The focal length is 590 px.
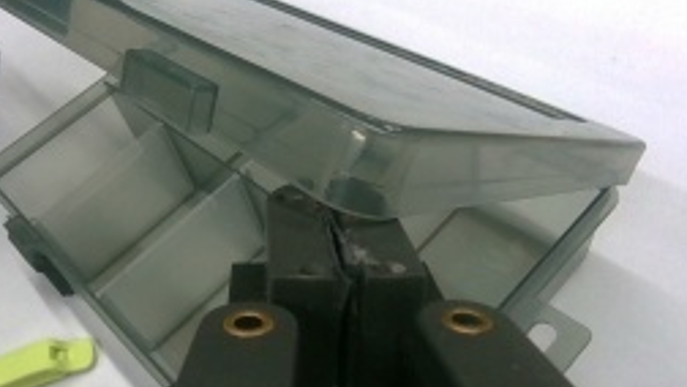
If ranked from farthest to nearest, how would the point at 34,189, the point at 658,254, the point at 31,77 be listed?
the point at 31,77
the point at 34,189
the point at 658,254

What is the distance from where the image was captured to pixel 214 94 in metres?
0.10

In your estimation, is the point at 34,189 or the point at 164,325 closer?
the point at 164,325

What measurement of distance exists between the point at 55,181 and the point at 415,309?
0.22 metres

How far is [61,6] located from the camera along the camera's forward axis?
0.479 feet

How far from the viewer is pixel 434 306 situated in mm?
79

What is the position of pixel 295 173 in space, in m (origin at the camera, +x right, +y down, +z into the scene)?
(-0.008, -0.003, 0.094)

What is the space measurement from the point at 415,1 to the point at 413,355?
273 mm

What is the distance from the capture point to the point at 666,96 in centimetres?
25.0

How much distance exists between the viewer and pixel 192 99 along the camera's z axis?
103mm

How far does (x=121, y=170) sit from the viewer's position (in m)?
0.22

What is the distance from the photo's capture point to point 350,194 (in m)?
0.09

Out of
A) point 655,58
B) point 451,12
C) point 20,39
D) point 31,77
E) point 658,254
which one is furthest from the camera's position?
point 20,39

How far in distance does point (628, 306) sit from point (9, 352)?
0.704 ft

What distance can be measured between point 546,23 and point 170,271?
20.6 centimetres

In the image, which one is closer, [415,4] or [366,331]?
[366,331]

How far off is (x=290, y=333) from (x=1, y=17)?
0.42m

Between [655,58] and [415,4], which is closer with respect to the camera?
[655,58]

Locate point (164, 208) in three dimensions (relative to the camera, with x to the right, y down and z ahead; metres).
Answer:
(-0.077, 0.006, 0.248)

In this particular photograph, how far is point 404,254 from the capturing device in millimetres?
87

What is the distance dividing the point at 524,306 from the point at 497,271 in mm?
49

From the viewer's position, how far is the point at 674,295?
7.71 inches

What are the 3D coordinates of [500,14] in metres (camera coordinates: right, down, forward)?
(0.074, -0.085, 0.301)
